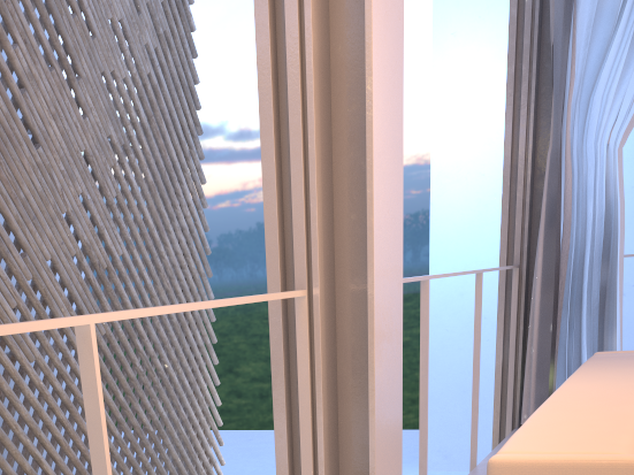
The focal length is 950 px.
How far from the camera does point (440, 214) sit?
965cm

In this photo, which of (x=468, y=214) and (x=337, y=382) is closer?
(x=337, y=382)

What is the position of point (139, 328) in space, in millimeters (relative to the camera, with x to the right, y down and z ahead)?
(-792, 363, 4503)

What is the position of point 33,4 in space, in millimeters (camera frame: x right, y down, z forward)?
(-1029, -777, 4026)

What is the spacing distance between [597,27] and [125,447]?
2.32 metres

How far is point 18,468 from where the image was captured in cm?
344

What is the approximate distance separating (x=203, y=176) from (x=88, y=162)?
1.24 meters

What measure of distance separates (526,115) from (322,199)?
1855 millimetres

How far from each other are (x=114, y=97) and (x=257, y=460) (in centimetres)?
679

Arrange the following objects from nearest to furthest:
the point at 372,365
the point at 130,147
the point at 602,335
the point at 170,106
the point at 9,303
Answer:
the point at 372,365
the point at 602,335
the point at 9,303
the point at 130,147
the point at 170,106

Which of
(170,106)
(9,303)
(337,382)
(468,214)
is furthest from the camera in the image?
(468,214)

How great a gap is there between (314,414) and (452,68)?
8.42 meters

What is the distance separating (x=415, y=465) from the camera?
32.6 ft

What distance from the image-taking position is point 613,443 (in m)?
0.88

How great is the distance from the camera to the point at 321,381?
143cm

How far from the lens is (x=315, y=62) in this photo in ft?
4.77

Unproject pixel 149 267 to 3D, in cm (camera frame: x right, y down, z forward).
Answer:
(-77, 11, 470)

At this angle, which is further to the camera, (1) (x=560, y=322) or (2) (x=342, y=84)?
(1) (x=560, y=322)

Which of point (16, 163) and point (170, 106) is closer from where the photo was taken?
point (16, 163)

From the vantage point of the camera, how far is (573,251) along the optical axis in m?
3.18

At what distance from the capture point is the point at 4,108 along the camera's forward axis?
3588 millimetres

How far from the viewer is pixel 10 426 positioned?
131 inches

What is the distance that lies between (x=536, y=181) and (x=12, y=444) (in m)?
1.88
